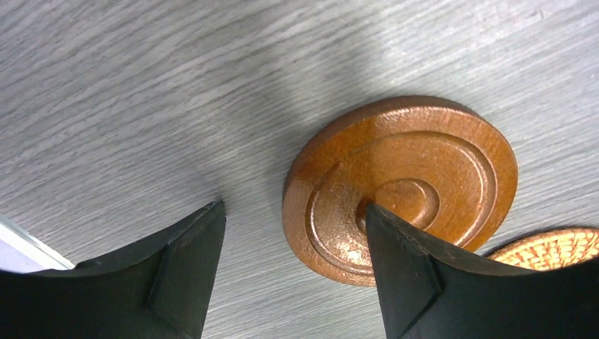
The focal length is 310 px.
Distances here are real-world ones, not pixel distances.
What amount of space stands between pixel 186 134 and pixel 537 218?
0.608ft

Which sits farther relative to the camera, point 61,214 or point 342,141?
point 61,214

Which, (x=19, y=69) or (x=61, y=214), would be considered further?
(x=61, y=214)

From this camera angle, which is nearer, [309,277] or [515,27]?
[515,27]

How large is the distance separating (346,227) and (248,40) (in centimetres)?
9.3

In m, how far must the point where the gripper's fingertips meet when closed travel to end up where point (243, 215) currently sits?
0.026

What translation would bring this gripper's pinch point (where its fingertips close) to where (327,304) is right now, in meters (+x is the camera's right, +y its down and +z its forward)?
(0.021, 0.070, 0.051)

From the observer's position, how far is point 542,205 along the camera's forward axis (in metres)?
0.159

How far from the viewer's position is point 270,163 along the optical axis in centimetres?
13.7

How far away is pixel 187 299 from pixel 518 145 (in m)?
0.151

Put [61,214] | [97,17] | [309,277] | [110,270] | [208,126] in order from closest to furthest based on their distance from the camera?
[110,270] < [97,17] < [208,126] < [61,214] < [309,277]

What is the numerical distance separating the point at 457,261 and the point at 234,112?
0.093 meters

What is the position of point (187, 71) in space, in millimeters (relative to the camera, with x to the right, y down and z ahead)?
(-41, -37, 113)

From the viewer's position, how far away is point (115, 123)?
0.123m

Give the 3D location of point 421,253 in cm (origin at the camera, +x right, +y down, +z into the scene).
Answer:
(3.3, 2.2, 8.2)

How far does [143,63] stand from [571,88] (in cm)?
16.8

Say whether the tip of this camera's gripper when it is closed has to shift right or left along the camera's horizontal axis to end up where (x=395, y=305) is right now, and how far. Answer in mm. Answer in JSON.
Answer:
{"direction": "right", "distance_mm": 34}

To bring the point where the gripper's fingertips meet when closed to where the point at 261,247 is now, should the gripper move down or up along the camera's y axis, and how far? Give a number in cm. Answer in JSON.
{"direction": "down", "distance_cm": 2.4}

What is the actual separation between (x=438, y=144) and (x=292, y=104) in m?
0.062

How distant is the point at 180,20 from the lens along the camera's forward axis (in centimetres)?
10.3

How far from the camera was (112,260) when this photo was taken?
7.7cm

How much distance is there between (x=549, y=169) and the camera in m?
0.146

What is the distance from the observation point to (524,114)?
129 mm

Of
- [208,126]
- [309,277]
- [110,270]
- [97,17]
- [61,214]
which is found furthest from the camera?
[309,277]

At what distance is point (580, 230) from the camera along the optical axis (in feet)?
0.548

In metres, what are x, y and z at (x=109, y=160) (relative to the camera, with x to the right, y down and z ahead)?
(-0.083, -0.005, 0.132)

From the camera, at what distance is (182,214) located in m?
0.151
